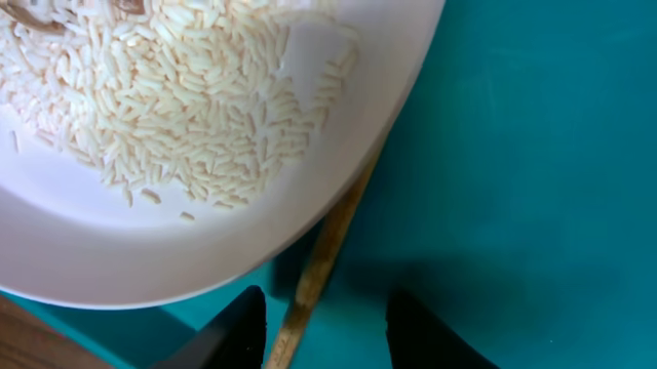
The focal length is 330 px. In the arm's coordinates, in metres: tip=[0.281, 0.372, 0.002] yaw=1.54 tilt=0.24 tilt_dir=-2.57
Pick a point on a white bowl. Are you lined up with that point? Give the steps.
White bowl: pixel (97, 254)
Going straight down, the gripper lands at: (327, 295)
Offset right in the picture: about -0.067 m
Offset up in the picture: about 0.012 m
Picture right, in the arm's axes = (cos(yaw), sin(yaw)) = (cos(1.54), sin(1.54)) = (0.031, 1.000)
Picture up, in the arm's axes = (-sin(yaw), cos(yaw)) = (-1.000, 0.031)
Move = offset right * picture right + offset up * picture up = -0.067 * (0.031, 1.000) + 0.012 * (-1.000, 0.031) = (-0.014, -0.067) m
Goal = tip + move = (0.281, 0.372) + (-0.014, -0.067) = (0.267, 0.305) m
Length of the move = sqrt((-0.014)^2 + (-0.067)^2) = 0.068 m
Lined up (within 0.02 m)? 0.068 >= 0.02, so no
